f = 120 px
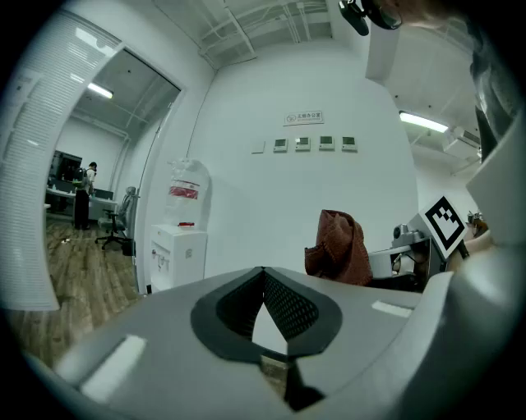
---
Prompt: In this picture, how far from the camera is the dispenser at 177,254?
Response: 592 mm

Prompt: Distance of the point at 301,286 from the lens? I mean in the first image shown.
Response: 74 mm

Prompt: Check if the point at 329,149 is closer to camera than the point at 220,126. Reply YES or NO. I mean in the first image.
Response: YES

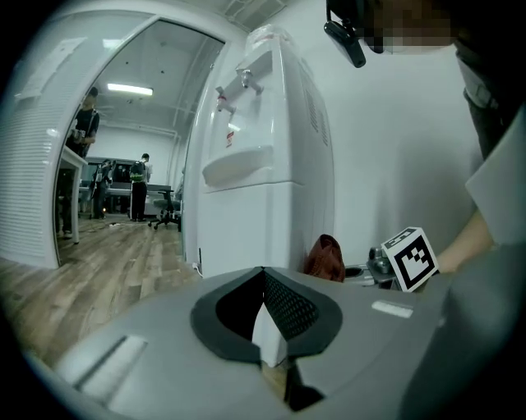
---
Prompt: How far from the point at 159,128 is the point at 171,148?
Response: 712 mm

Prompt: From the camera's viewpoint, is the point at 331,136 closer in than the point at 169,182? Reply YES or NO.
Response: YES

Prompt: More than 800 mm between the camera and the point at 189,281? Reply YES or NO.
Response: NO

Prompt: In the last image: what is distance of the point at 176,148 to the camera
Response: 3105 mm

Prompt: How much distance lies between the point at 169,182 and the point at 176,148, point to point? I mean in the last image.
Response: 1052 mm

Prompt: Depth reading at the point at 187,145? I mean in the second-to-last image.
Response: 1089 mm

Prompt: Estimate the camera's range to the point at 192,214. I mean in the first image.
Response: 730 mm

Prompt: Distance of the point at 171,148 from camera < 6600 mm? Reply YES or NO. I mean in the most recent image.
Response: YES

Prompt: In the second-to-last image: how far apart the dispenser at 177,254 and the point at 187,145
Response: 1089 mm

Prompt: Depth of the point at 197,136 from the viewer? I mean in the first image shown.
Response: 1021 mm

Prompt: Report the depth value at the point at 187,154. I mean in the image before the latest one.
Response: 1034 mm

